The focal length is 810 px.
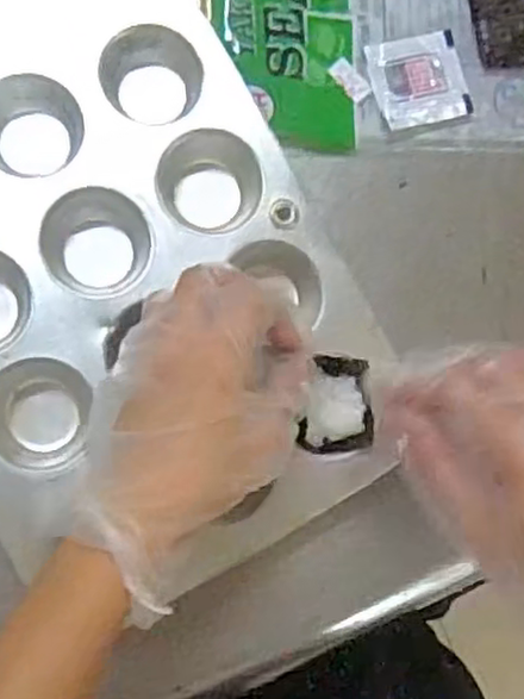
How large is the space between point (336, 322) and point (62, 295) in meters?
0.12

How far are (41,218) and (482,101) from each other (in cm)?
22.3

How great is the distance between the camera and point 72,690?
265mm

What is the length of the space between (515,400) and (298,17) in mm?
220

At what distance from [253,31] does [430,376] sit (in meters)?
0.19

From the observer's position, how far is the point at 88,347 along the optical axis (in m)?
0.35

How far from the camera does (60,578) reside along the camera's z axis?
273 mm

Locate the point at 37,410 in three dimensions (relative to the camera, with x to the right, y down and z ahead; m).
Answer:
(-0.100, 0.027, 0.361)

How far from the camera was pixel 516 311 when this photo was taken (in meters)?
0.41

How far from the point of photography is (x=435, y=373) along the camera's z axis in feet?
1.02

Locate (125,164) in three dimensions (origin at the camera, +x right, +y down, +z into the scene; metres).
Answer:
(-0.060, -0.081, 0.362)

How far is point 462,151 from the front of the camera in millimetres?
409

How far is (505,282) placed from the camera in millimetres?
409

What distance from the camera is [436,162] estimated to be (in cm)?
40.7

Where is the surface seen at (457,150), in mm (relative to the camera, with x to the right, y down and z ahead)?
(98, -99, 408)

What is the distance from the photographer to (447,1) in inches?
16.20

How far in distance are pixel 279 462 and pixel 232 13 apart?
0.713 feet

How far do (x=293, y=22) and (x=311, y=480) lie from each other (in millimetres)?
219
